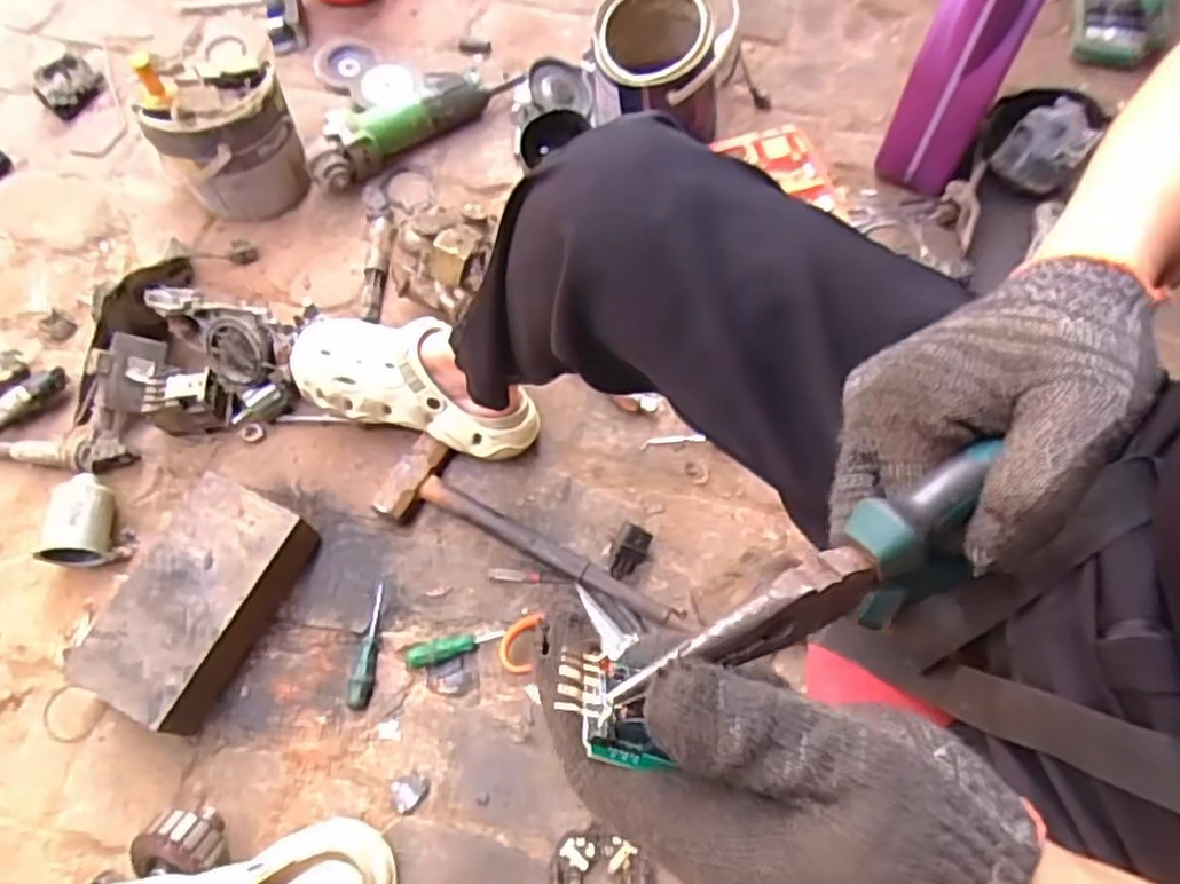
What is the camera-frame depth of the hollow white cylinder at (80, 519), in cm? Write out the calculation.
Opposite edges: (78, 473), (78, 566)
Physical span across the view ≈ 9.3 cm
Apparent span = 566 - 473 = 93 px
Focal length ≈ 780 px
Distance = focal length * physical span / apparent span = 780 * 9.3 / 93 = 78.0 cm
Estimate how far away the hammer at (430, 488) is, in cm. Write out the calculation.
Opposite edges: (415, 441), (669, 624)
Physical span across the view ≈ 31.6 cm
Apparent span = sqrt((669 - 415)^2 + (624 - 441)^2) = 313 px
Distance = focal length * physical span / apparent span = 780 * 31.6 / 313 = 78.7 cm
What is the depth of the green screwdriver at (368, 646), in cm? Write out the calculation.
Opposite edges: (381, 581), (355, 711)
Physical span across the view ≈ 12.8 cm
Apparent span = sqrt((381 - 355)^2 + (711 - 581)^2) = 133 px
Distance = focal length * physical span / apparent span = 780 * 12.8 / 133 = 75.1 cm
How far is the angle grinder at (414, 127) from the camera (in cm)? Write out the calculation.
Opposite edges: (324, 185), (524, 73)
Physical span across the view ≈ 28.9 cm
Apparent span = sqrt((524 - 324)^2 + (185 - 73)^2) = 229 px
Distance = focal length * physical span / apparent span = 780 * 28.9 / 229 = 98.4 cm
